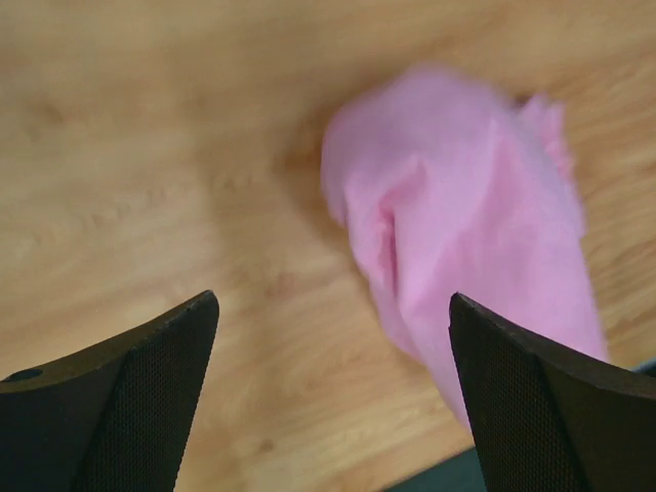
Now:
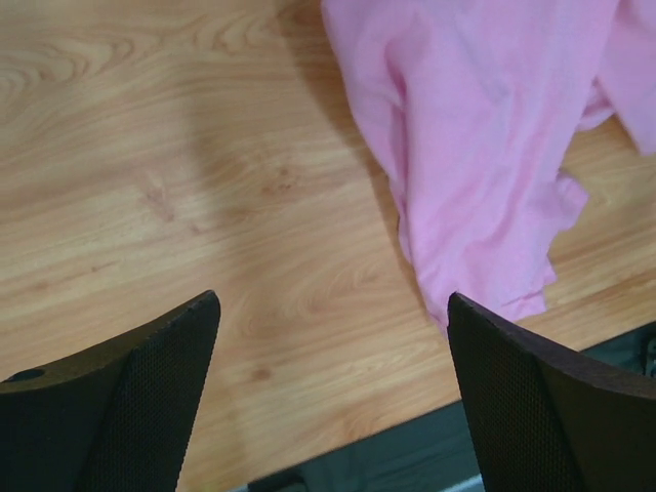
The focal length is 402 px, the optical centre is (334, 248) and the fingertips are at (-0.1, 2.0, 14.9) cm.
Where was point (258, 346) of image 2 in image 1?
[264, 421]
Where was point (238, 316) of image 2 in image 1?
[246, 396]
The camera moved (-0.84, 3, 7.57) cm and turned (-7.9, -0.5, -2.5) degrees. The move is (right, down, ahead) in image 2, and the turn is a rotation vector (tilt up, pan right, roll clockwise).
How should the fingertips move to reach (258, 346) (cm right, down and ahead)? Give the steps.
Same point in image 1: (264, 421)
Lens distortion: small, but the shift is too small to rely on once the turn is undone
Depth ≈ 34.0 cm
Right of the camera = (x - centre x) * depth / focal length = (258 - 334) * 34.0 / 402 = -6.4 cm
Down from the camera = (y - centre y) * depth / focal length = (346 - 248) * 34.0 / 402 = 8.3 cm
From the fingertips = (right, down, depth) - fingertips = (-6.4, 8.3, 34.0) - (-0.1, 2.0, 14.9) = (-6.3, 6.3, 19.1) cm
Between the fingers? no
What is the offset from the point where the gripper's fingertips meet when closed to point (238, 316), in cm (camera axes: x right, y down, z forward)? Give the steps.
Same point in image 1: (246, 396)
Lens distortion: small, but the shift is too small to rely on once the turn is undone
Depth ≈ 32.6 cm
Right of the camera = (x - centre x) * depth / focal length = (238 - 334) * 32.6 / 402 = -7.8 cm
Down from the camera = (y - centre y) * depth / focal length = (316 - 248) * 32.6 / 402 = 5.5 cm
From the fingertips = (right, down, depth) - fingertips = (-7.8, 5.5, 32.6) - (-0.1, 2.0, 14.9) = (-7.7, 3.5, 17.7) cm
Between the fingers? no
